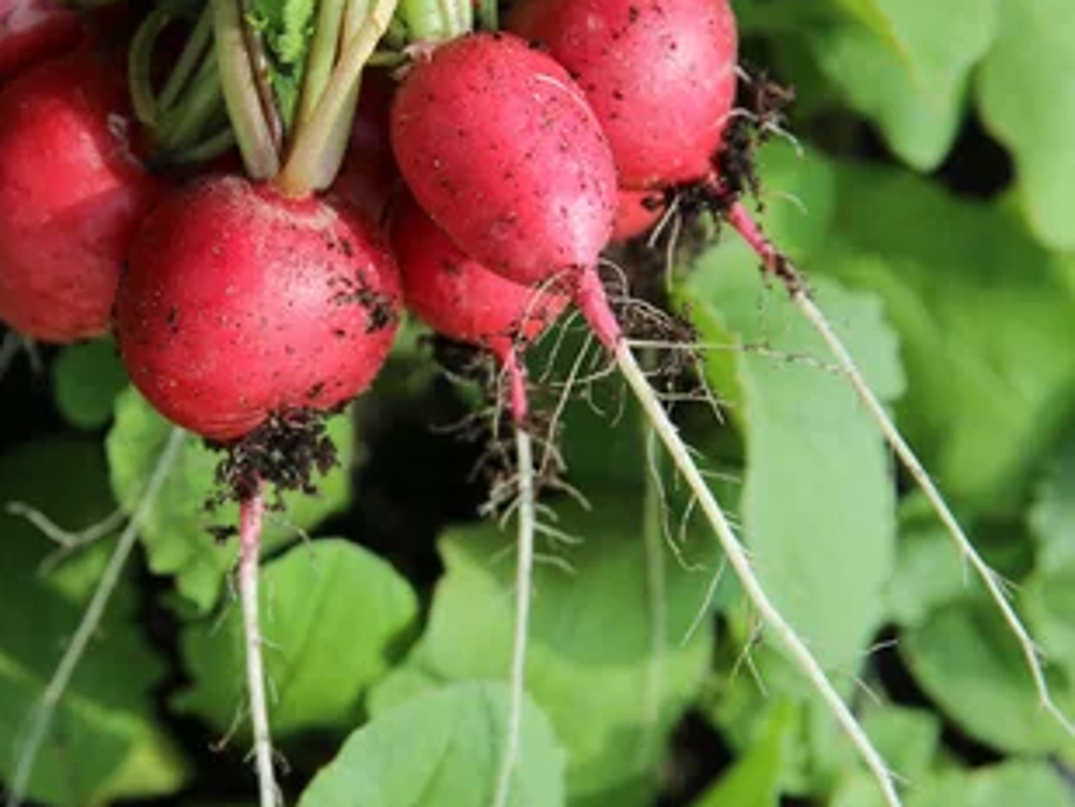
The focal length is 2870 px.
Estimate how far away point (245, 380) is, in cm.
31.1
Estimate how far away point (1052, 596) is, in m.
0.401
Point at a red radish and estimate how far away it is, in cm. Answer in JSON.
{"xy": [255, 307], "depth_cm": 30.5}
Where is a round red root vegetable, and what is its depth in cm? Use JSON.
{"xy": [50, 200], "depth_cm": 32.4}
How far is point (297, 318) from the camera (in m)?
0.308
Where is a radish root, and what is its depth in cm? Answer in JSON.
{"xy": [495, 801], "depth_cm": 34.0}
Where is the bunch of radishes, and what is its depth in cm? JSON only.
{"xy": [346, 245], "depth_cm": 31.1}
